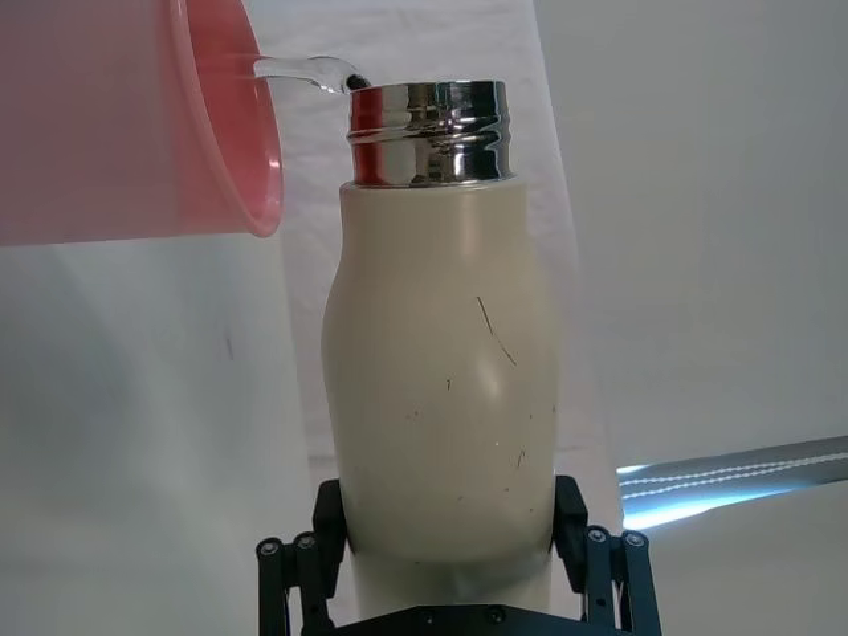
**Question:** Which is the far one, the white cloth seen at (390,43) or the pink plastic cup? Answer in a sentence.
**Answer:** Of the white cloth seen at (390,43) and the pink plastic cup, the one with the larger depth is the white cloth.

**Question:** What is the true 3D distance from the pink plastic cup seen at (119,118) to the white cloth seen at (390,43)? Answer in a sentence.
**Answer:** Measured in 3D, the distance from the pink plastic cup seen at (119,118) to the white cloth seen at (390,43) is 56 centimetres.

